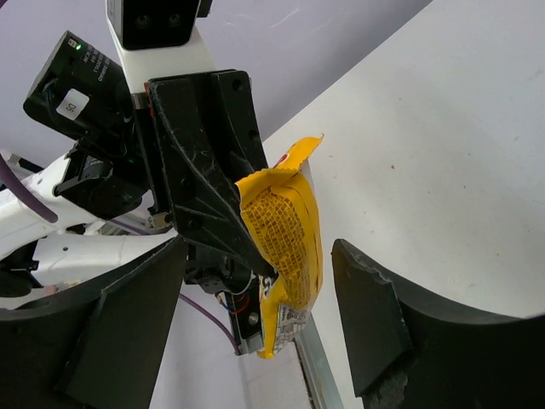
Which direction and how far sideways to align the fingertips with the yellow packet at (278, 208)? 0.9 cm to the right
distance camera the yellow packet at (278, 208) 13.4 cm
